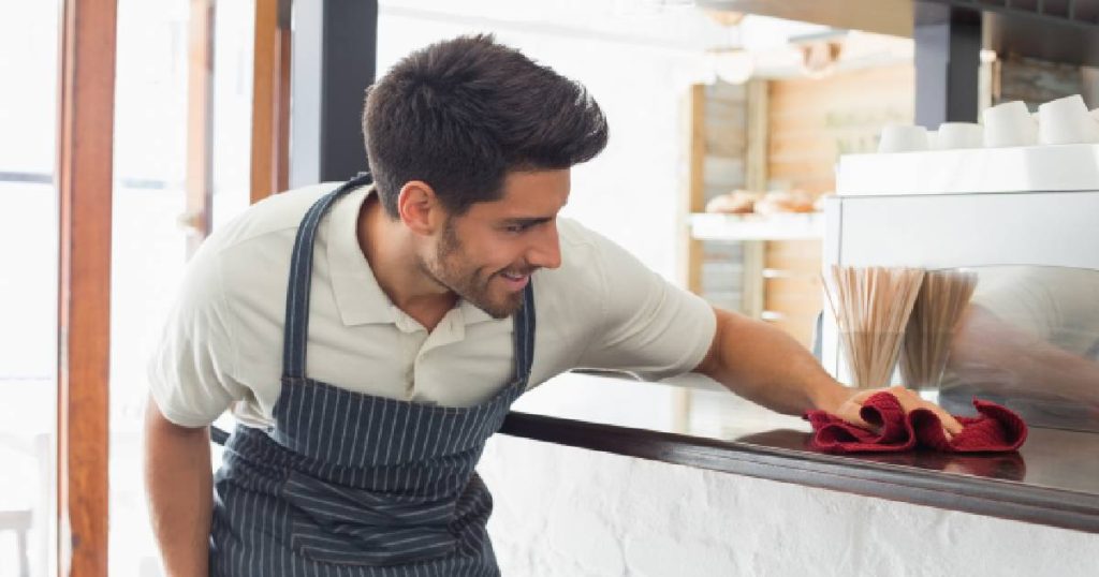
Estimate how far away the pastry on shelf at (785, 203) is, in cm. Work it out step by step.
Endpoints: (755, 203), (815, 200)
True size ≈ 28.1 cm
Apparent size = √((815 − 755)² + (203 − 200)²) = 60 px
Focal length ≈ 1290 px
Depth = focal length × true size ÷ apparent size = 1290 × 28.1 ÷ 60 = 604.1 cm
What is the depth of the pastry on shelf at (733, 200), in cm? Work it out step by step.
Endpoints: (707, 202), (758, 201)
True size ≈ 24.3 cm
Apparent size = √((758 − 707)² + (202 − 201)²) = 51 px
Depth = focal length × true size ÷ apparent size = 1290 × 24.3 ÷ 51 = 614.6 cm
